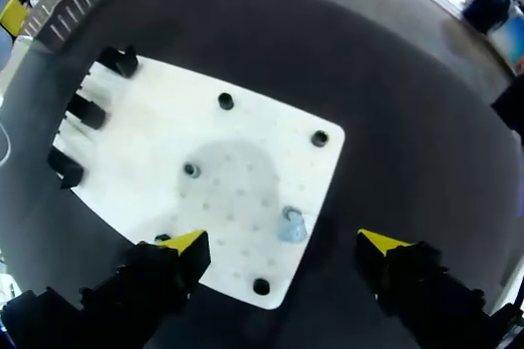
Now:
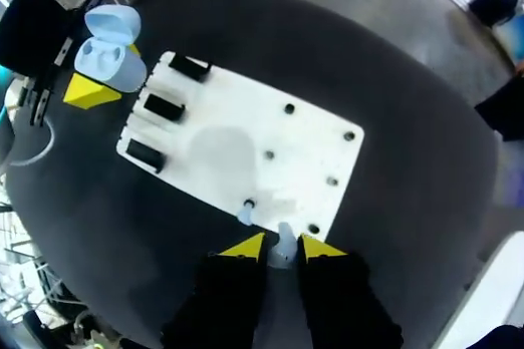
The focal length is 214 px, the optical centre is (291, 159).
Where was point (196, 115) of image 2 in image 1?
[117, 118]
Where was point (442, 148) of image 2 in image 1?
[458, 155]
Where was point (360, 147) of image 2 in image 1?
[339, 154]
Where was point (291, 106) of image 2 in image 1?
[227, 97]
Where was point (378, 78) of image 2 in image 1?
[364, 62]
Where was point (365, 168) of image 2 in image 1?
[349, 189]
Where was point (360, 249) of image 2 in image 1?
[344, 309]
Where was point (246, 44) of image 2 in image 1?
[188, 31]
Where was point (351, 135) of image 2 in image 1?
[323, 138]
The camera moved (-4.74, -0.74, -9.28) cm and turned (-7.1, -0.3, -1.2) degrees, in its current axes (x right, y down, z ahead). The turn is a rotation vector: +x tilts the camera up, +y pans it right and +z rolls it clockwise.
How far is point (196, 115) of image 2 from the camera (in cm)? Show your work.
In image 1: (117, 118)
Lens distortion: too large to triangulate
Depth by eye ≈ 23.5 cm
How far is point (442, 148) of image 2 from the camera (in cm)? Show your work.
In image 1: (458, 155)
Lens distortion: too large to triangulate
Depth by eye ≈ 28.6 cm
